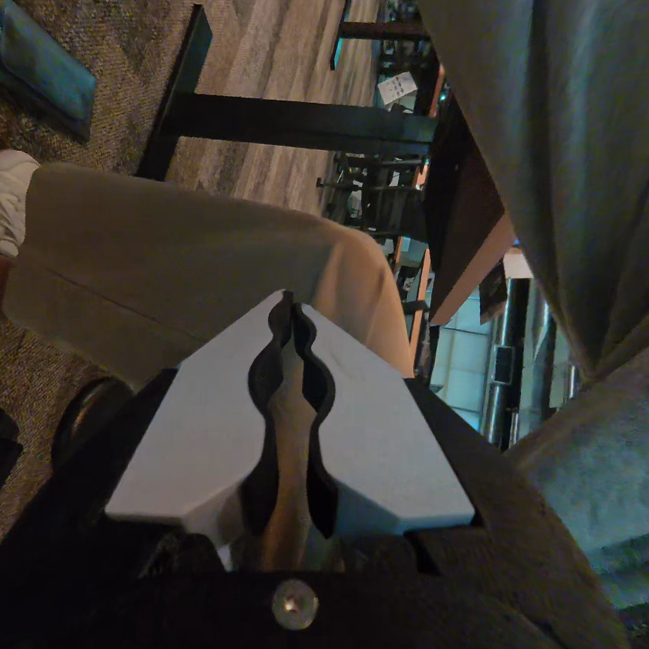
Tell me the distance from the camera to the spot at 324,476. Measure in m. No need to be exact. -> 0.07
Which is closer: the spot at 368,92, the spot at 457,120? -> spot at 457,120
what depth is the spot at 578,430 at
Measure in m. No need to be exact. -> 0.15
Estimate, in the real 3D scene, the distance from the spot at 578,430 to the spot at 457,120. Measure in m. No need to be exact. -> 0.72
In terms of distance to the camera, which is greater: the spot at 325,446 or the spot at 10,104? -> spot at 10,104
